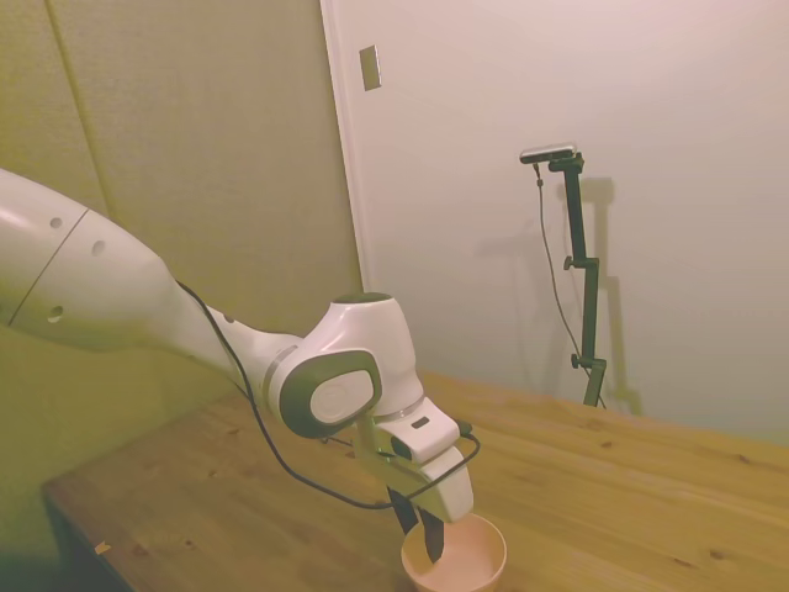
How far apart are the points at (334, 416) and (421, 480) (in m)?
0.138
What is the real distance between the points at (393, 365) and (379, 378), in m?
0.025
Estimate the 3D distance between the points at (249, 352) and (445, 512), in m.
0.279
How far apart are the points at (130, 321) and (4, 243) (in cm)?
9.7
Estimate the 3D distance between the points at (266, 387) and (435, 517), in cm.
25.9
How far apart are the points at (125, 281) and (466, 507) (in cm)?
40.1
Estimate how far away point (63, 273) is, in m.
0.347
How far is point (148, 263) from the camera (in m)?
0.396
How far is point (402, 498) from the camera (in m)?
0.626
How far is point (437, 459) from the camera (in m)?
0.514
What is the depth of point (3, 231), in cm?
33.1
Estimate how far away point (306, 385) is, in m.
0.464
